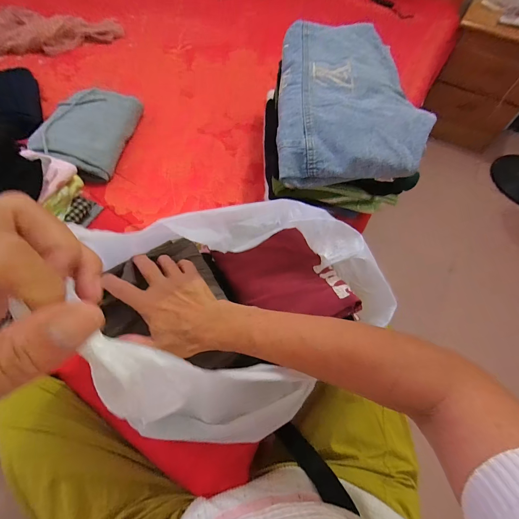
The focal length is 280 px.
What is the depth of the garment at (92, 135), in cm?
67.9
